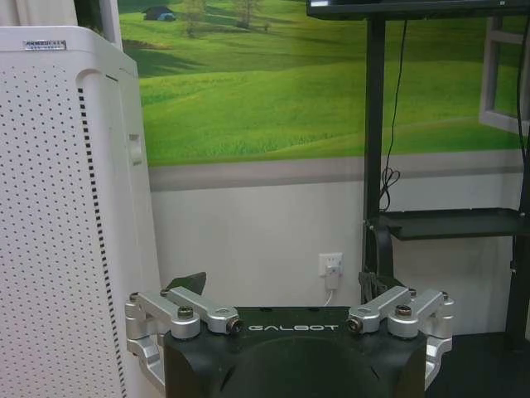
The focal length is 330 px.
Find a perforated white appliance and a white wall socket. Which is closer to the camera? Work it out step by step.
Perforated white appliance: at (78, 250), depth ≈ 63.3 cm
White wall socket: at (326, 259), depth ≈ 116.8 cm
Depths: 63.3 < 116.8
Closer to the camera: perforated white appliance
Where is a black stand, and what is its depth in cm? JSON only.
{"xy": [431, 224], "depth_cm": 96.7}
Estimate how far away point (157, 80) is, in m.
1.021
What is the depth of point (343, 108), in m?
1.070
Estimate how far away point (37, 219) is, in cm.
61.5
